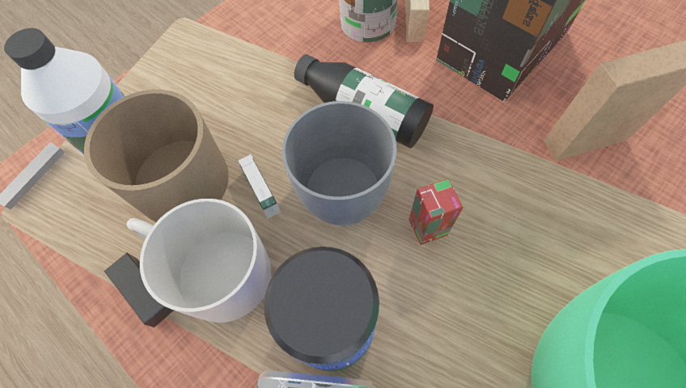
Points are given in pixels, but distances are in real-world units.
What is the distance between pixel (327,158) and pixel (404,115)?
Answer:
88 mm
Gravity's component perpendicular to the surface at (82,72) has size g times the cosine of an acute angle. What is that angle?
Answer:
55°
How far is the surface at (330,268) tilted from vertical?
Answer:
90°
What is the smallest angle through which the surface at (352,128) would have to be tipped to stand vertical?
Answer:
4°
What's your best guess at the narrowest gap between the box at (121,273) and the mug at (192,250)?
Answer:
7 mm
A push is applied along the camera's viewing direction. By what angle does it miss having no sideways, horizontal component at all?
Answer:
25°
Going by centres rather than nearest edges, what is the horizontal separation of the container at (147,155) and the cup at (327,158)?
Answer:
165 mm
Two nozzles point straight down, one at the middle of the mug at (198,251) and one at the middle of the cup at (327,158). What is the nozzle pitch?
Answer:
136 mm
